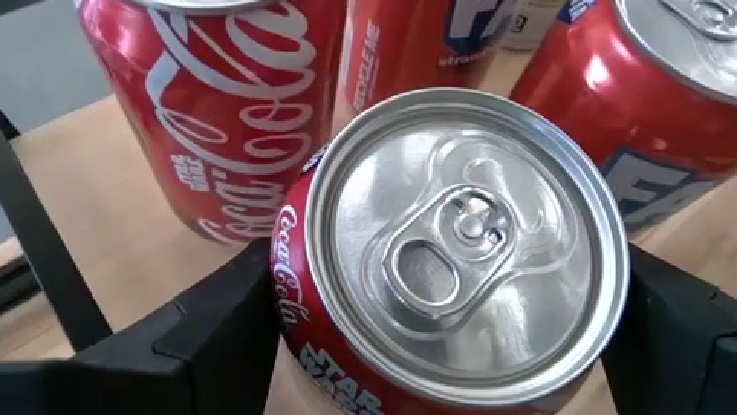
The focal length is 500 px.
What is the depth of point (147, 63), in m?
0.106
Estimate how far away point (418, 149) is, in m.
0.092
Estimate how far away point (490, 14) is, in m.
0.165
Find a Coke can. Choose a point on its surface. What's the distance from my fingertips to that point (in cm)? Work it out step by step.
Where the fingertips would meet: at (422, 263), depth ≈ 11.0 cm
Coke can: at (457, 258), depth ≈ 8.2 cm
Forward = object depth − fingertip depth = 8.2 − 11.0 = -2.8 cm
Right of the fingertips ≈ 0.3 cm
Down from the fingertips ≈ -0.6 cm
Distance = √(forward² + right² + down²) = √((-2.8)² + 0.3² + (-0.6)²) = 2.9 cm
